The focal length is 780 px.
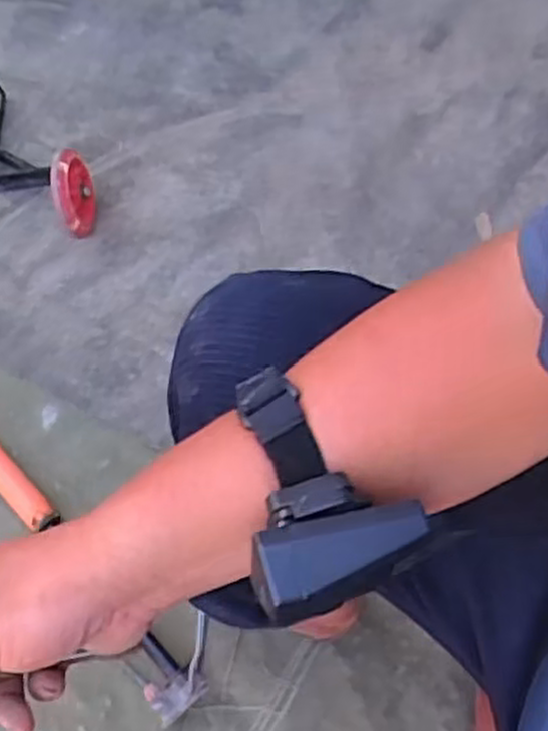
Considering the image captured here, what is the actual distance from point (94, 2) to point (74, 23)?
5.3 cm

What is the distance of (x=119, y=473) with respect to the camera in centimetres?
85.6

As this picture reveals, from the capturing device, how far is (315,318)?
0.41 meters

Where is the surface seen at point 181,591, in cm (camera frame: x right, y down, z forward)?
(-4.1, 10.1, 34.0)

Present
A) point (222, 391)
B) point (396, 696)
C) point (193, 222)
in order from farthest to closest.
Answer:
point (193, 222) → point (396, 696) → point (222, 391)

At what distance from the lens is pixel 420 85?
1.15 metres

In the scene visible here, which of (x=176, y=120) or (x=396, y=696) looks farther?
(x=176, y=120)

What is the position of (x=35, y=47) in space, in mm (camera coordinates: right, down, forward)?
(-347, -458, 1120)

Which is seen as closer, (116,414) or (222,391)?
(222,391)

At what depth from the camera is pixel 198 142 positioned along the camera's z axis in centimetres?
106.5

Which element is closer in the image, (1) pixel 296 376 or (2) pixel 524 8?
(1) pixel 296 376

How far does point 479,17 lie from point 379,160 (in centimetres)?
27.5

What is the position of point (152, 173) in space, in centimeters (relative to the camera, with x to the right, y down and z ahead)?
(-16.4, -25.3, 104.3)

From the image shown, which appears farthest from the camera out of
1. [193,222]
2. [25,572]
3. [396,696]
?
[193,222]

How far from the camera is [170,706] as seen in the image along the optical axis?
29.48 inches

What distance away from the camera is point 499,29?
1185 mm

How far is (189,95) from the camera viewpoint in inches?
43.61

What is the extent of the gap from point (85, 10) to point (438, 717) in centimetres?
103.9

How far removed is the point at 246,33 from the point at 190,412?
885 millimetres

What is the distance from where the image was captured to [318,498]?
320 millimetres

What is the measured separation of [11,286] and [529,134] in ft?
2.33

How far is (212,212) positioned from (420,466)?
73.2 centimetres

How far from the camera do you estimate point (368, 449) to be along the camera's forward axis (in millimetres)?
328
